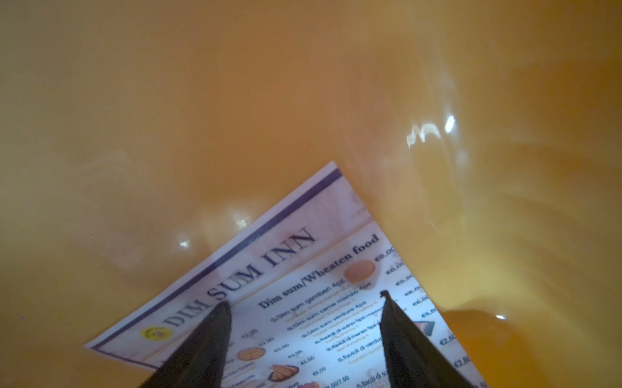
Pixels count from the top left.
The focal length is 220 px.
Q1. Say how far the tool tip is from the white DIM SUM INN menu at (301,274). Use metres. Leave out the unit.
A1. 0.018

